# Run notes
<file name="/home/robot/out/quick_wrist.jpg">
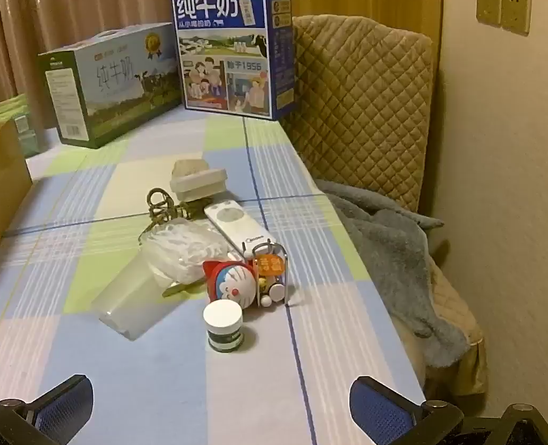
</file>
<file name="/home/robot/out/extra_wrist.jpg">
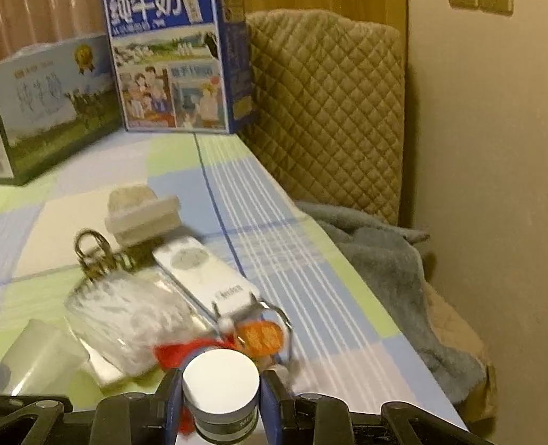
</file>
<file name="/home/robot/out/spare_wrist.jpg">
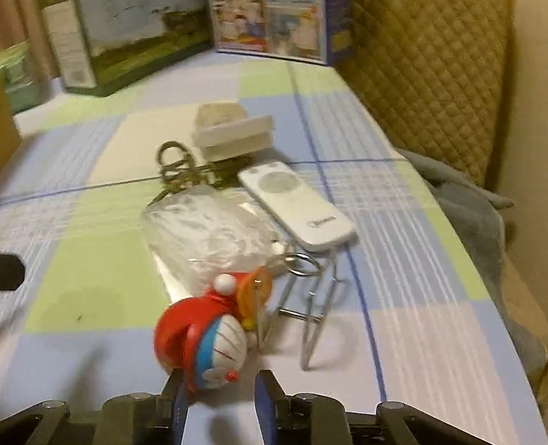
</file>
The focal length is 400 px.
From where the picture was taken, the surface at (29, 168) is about 0.40 meters away.
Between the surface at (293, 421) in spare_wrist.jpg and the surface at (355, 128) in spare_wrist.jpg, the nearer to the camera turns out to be the surface at (293, 421) in spare_wrist.jpg.
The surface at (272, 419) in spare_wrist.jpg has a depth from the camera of 0.09 meters.
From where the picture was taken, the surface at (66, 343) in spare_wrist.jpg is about 0.21 meters away.
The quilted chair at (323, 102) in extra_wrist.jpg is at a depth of 0.78 meters.
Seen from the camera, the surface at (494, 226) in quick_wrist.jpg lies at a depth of 0.82 meters.
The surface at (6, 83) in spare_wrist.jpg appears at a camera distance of 0.52 meters.
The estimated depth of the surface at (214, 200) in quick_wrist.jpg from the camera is 0.52 meters.
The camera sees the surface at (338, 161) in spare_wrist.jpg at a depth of 0.37 meters.
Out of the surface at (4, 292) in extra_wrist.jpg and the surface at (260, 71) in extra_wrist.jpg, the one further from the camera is the surface at (260, 71) in extra_wrist.jpg.
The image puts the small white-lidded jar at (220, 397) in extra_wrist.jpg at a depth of 0.11 meters.
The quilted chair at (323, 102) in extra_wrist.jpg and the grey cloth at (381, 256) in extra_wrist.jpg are 0.32 meters apart.
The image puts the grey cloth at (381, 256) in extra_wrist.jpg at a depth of 0.71 meters.
